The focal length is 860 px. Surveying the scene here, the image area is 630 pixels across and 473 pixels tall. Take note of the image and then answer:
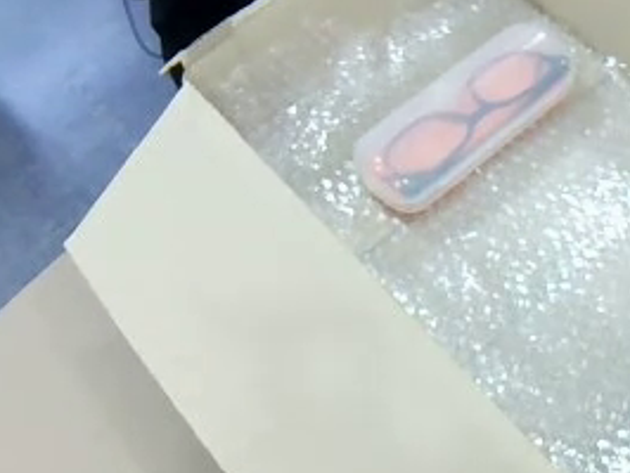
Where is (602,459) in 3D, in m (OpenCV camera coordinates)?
(0.151, 0.117, 0.423)

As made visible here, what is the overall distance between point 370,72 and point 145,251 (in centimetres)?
20.2

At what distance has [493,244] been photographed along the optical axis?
0.518 meters

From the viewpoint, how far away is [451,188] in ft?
1.747

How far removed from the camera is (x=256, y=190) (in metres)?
0.474

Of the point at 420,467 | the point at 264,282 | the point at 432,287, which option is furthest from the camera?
the point at 432,287

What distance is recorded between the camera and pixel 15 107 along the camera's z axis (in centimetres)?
197.1

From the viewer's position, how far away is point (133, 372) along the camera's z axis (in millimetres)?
542

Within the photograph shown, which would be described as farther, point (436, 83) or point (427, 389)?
point (436, 83)

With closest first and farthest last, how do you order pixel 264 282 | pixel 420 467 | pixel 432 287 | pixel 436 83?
pixel 420 467
pixel 264 282
pixel 432 287
pixel 436 83

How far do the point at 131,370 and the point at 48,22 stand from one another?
177.3 centimetres

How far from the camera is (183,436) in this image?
1.685 feet

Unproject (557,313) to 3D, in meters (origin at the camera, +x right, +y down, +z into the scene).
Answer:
(0.141, 0.044, 0.487)

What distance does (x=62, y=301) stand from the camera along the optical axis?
580mm

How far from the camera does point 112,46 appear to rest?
6.542 ft

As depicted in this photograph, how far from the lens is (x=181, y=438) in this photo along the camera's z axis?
20.20 inches

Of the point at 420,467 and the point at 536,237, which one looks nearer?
the point at 420,467

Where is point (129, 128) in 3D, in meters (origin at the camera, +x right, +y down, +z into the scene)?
(-0.408, -0.240, 1.852)

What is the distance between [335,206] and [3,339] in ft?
0.818

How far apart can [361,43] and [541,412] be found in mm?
285

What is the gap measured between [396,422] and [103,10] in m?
1.882

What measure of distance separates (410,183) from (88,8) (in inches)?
69.58
